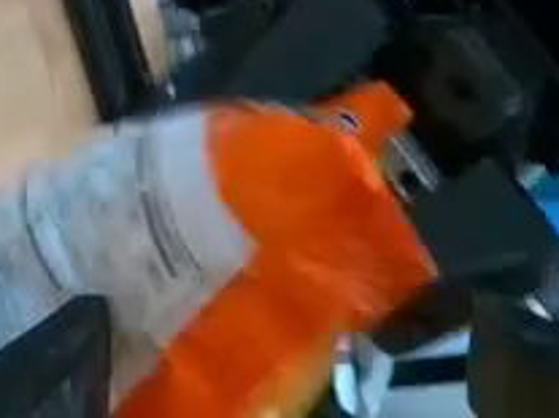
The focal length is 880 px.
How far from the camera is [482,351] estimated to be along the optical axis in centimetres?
10.5

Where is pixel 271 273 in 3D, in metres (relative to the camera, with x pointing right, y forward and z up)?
(-0.001, 0.114, -0.008)

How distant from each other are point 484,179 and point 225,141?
9.8cm

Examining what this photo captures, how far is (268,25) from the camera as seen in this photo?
0.198 m

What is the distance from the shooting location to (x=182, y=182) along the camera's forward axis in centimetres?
11.5

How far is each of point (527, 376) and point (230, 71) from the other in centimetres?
11.7

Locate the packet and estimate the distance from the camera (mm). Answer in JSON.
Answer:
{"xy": [255, 292], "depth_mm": 114}

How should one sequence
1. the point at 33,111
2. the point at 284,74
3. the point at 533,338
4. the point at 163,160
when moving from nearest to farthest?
the point at 533,338
the point at 163,160
the point at 284,74
the point at 33,111

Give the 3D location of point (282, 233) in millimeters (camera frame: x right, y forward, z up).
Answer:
(0, 114, -3)

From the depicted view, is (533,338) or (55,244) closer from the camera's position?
(533,338)

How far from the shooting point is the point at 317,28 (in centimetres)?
20.1

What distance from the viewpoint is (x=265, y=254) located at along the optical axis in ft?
0.375

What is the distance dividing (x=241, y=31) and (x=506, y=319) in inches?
4.59

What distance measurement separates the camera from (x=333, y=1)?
0.202 metres

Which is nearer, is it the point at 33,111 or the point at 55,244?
the point at 55,244

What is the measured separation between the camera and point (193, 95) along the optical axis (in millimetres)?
190

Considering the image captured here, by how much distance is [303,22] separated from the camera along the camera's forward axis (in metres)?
0.200

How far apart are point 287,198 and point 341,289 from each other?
0.045 feet
